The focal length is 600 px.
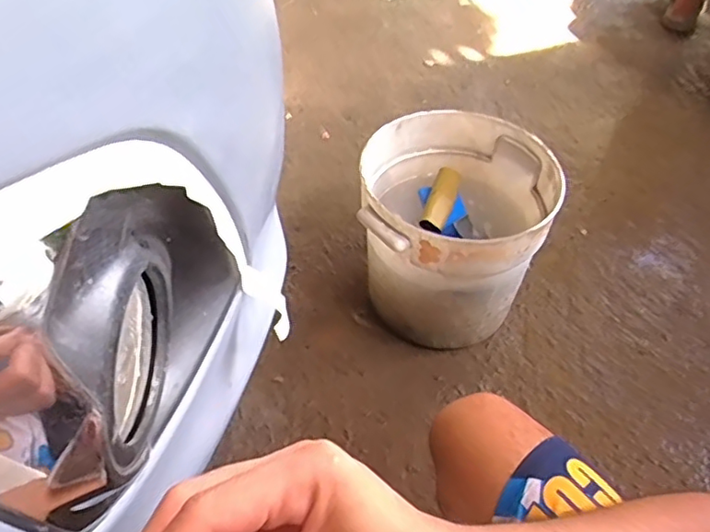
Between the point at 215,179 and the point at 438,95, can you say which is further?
the point at 438,95

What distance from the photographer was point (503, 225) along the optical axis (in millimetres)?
1032

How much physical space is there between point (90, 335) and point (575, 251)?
1.078 m

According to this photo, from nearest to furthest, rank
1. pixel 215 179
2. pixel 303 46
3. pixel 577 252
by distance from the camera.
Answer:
pixel 215 179, pixel 577 252, pixel 303 46

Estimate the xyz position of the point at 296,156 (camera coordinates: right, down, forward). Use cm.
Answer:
(-12.8, -24.4, 135.0)

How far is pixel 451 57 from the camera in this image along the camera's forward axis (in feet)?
5.403

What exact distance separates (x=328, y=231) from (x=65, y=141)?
39.52 inches

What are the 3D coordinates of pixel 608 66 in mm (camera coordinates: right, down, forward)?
(696, -548, 1594)

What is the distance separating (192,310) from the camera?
39.6 centimetres

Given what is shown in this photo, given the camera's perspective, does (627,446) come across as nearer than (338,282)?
Yes

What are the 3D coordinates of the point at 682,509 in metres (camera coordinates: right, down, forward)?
(0.191, 0.142, 0.334)

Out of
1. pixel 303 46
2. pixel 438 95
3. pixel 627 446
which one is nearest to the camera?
pixel 627 446

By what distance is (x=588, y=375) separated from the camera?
3.280ft

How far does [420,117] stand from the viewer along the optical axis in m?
0.987

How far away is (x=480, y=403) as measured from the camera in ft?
2.169

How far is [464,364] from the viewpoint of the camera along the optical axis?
1008 millimetres

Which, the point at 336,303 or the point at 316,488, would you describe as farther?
the point at 336,303

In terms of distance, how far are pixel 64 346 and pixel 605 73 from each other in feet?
5.406

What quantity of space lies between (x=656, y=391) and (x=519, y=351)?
0.233 m

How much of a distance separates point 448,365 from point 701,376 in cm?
44.1

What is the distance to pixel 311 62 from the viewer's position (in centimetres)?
165.9

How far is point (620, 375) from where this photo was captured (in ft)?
3.263

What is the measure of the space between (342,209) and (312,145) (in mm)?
219
